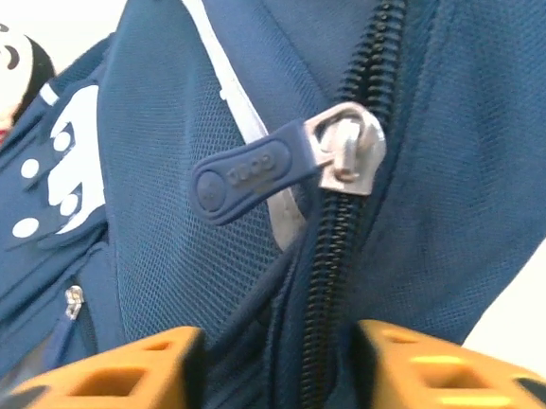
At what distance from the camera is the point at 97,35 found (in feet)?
1.47

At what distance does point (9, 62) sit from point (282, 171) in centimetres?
41.3

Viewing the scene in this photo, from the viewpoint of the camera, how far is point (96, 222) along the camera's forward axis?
0.22 metres

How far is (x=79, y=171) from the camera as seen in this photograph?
244mm

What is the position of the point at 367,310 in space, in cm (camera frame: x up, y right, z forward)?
(-2.7, 2.5, 9.6)

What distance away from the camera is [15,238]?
0.834ft

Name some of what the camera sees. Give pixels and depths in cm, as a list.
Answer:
- silver zipper slider (349, 150): 7.4 cm

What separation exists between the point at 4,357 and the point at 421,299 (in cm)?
25.3

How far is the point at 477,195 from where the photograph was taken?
91mm

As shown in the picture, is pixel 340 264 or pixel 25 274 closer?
pixel 340 264

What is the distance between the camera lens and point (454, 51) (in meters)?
0.08

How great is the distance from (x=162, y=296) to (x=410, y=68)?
107 millimetres

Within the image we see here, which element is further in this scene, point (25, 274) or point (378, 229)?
point (25, 274)

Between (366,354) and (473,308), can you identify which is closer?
(366,354)

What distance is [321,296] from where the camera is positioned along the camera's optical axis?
83mm

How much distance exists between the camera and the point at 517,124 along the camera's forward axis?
0.277 feet

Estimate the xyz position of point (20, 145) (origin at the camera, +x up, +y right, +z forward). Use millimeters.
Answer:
(48, -204, 295)

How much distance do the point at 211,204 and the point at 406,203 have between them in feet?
0.15
